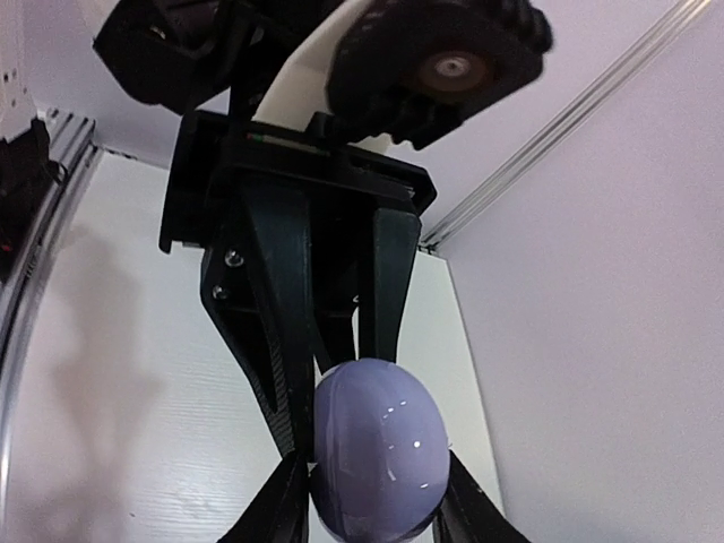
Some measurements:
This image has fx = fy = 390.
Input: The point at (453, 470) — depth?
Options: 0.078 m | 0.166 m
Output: 0.078 m
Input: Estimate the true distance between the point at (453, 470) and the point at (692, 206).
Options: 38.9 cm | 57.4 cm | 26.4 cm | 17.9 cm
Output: 57.4 cm
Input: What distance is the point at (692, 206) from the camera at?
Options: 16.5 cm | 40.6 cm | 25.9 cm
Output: 40.6 cm
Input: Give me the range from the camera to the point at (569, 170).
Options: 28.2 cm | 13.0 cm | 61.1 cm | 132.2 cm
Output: 61.1 cm
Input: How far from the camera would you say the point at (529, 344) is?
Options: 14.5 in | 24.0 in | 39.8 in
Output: 24.0 in
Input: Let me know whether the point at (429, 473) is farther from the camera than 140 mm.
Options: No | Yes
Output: No
